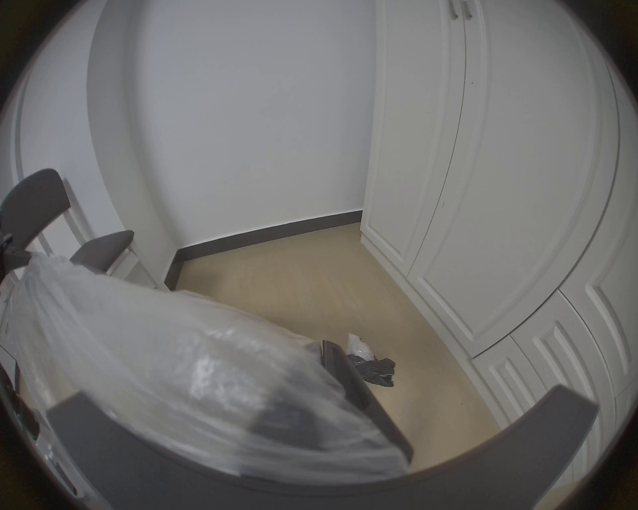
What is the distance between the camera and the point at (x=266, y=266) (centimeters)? 86 cm
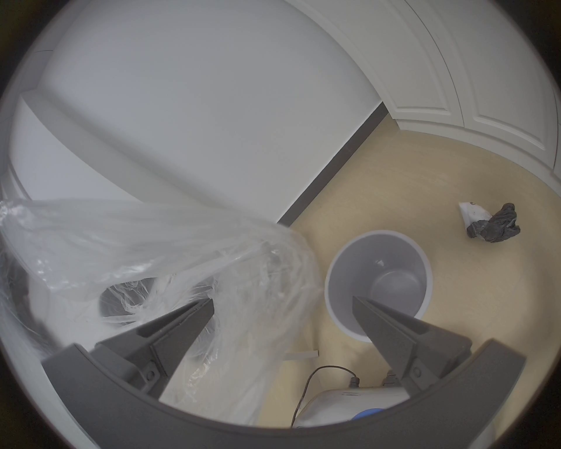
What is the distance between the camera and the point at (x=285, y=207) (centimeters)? 97 cm
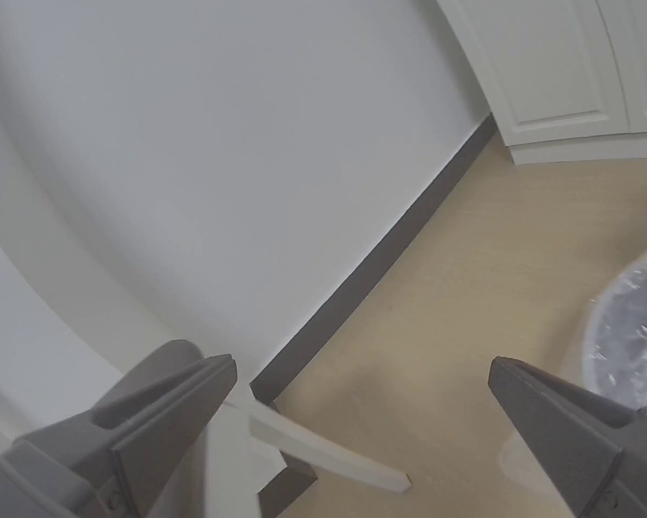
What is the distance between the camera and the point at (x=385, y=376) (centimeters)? 60 cm
